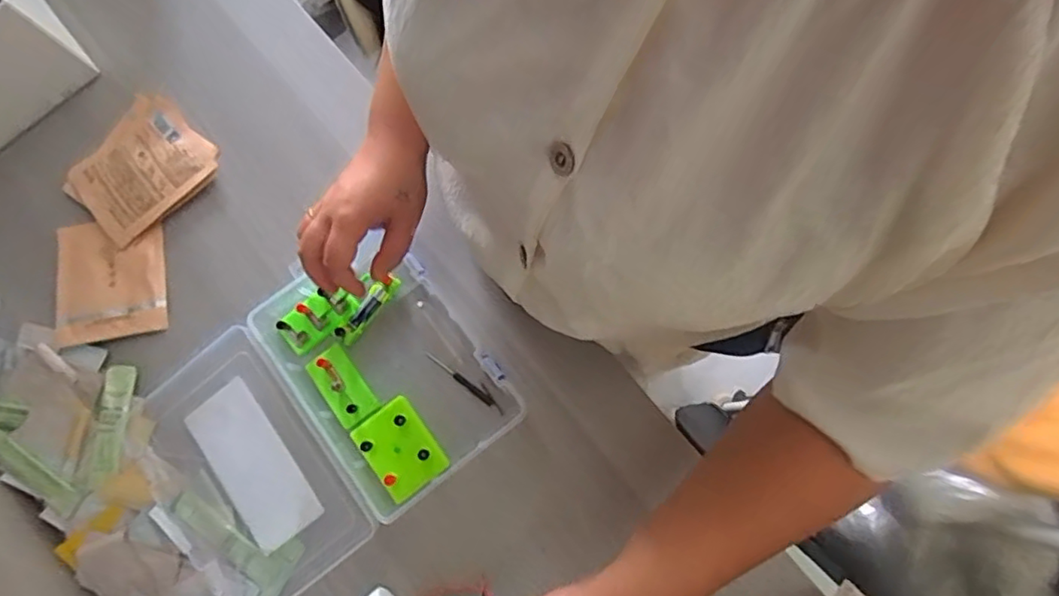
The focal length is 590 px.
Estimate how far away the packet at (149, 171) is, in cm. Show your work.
Edge pixels: (93, 217), (188, 124)
Real span ≈ 13.6 cm
Apparent span = √((188 − 93)² + (217 − 124)²) = 133 px
Depth = focal length × real span / apparent span = 590 × 13.6 / 133 = 60.3 cm
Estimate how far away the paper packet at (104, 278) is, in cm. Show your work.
Edge pixels: (92, 222), (92, 343)
Real span ≈ 12.1 cm
Apparent span = 343 − 222 = 121 px
Depth = focal length × real span / apparent span = 590 × 12.1 / 121 = 59.0 cm
